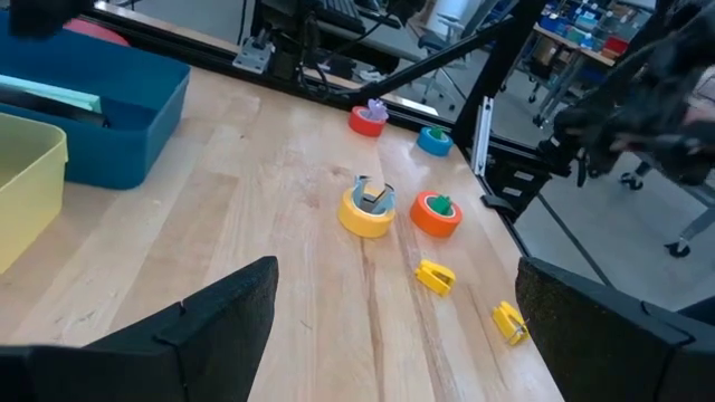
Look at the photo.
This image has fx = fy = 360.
The approach depth from the fingertips to the yellow tape roll is about 264 millimeters.
Measured from the fingertips, the yellow bin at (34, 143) is 312 millimeters away.
